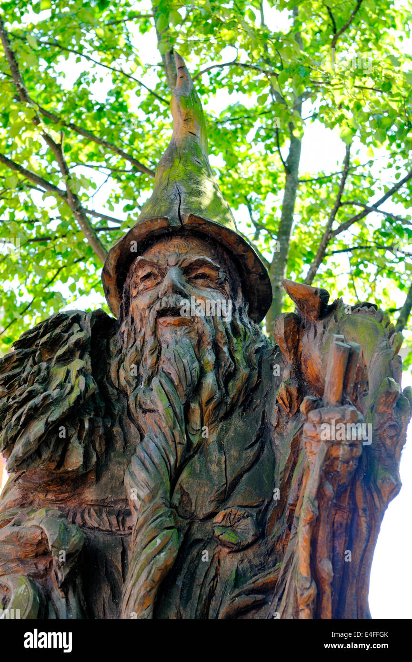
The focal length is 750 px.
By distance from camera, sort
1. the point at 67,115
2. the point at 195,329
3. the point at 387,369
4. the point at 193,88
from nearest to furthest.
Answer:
the point at 387,369 → the point at 195,329 → the point at 193,88 → the point at 67,115

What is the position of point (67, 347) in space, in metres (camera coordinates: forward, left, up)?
(3.98, 0.73, -0.09)

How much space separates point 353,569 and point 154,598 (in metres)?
0.80

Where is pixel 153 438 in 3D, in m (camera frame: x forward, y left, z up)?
(3.50, 0.24, -0.50)

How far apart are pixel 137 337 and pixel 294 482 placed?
4.36 ft

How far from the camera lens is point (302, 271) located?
9453 millimetres

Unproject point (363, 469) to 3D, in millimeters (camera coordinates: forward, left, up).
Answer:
(2967, -619, -545)

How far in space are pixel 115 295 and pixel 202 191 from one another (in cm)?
83

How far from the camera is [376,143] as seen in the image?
7.30 meters

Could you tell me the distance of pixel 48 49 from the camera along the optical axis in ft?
27.3

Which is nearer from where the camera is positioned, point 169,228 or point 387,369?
point 387,369

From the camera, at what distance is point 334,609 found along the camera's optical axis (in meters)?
2.78

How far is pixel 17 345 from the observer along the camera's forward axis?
13.6ft

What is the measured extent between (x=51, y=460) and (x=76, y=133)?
604 centimetres

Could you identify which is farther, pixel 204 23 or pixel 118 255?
pixel 204 23

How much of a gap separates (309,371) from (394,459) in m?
0.63

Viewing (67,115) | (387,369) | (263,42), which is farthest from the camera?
(67,115)

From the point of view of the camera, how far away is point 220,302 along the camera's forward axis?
409 centimetres

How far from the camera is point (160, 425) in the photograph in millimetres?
3549

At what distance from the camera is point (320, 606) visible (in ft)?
9.02

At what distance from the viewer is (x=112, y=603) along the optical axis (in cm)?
326

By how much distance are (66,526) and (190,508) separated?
21.8 inches
